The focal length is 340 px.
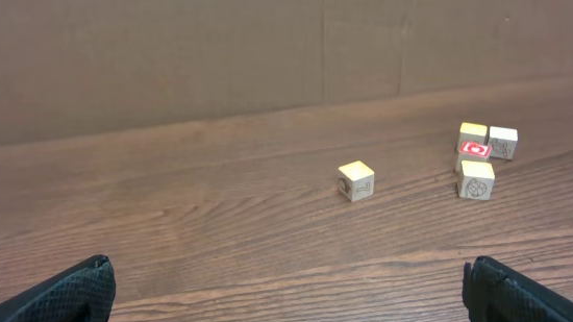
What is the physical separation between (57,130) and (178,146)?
0.26 meters

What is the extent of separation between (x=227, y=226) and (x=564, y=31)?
708 millimetres

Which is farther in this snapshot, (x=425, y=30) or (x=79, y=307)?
(x=425, y=30)

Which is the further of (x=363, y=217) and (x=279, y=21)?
(x=279, y=21)

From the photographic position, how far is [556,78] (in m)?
0.65

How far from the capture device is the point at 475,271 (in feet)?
0.27

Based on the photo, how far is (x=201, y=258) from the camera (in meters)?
0.33

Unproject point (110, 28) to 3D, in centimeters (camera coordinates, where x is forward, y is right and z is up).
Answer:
(53.3, -28.1, 21.2)

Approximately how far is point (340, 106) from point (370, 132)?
11.5cm

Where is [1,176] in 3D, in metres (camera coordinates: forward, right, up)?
(0.494, -0.421, -0.023)

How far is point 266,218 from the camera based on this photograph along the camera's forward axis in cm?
36.9

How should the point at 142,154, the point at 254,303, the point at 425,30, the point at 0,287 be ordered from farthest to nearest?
the point at 425,30 > the point at 142,154 > the point at 0,287 > the point at 254,303

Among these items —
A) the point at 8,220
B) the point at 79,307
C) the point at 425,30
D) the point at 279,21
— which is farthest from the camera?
the point at 425,30

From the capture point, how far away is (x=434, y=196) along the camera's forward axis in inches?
14.90

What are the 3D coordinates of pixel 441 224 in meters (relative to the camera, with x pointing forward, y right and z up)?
(0.341, 0.156, -0.064)

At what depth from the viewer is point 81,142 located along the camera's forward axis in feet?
1.87

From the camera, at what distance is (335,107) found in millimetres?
612

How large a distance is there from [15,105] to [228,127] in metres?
0.37

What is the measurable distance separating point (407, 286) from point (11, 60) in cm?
66.1

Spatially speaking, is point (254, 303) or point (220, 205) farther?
point (220, 205)

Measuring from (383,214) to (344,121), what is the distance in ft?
0.77

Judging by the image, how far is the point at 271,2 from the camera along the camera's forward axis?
53.9cm

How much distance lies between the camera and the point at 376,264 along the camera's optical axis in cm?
30.5
